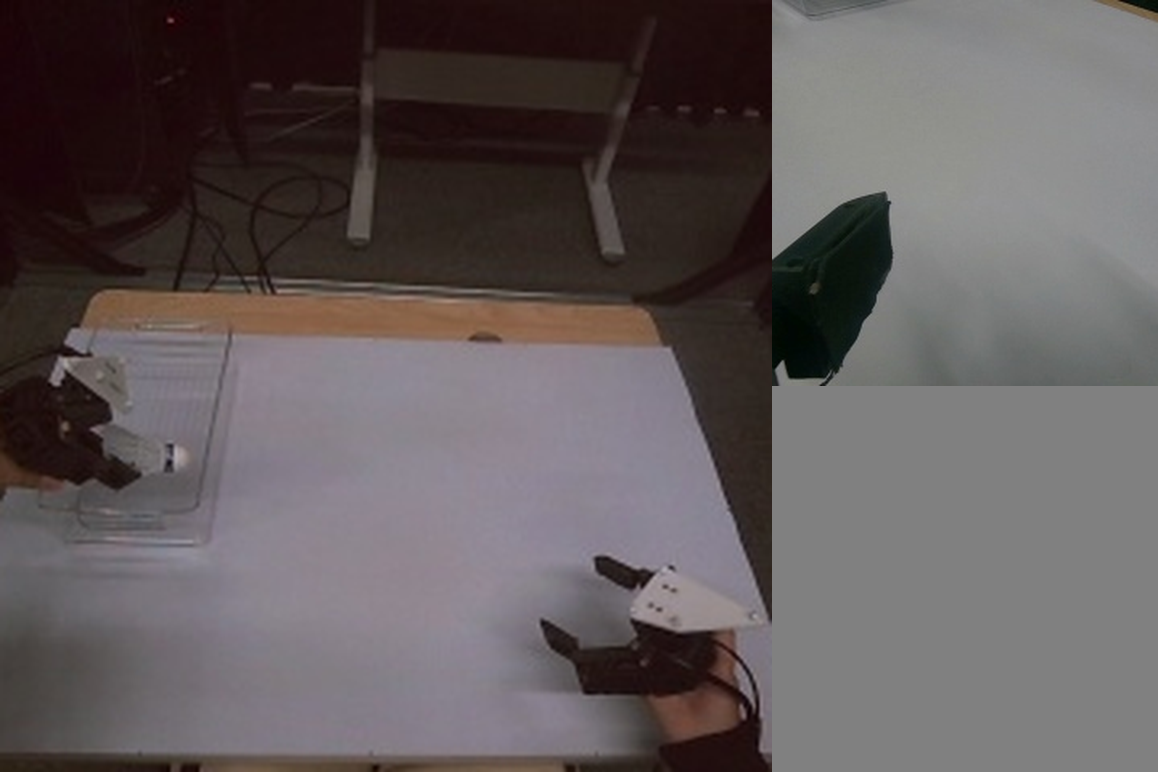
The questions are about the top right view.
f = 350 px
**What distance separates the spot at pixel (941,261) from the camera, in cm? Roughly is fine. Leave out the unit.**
17

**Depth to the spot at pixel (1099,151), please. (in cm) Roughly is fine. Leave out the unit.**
22

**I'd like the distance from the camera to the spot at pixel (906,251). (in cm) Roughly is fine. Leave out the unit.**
17

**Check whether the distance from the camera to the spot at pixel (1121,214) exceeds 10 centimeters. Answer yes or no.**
yes

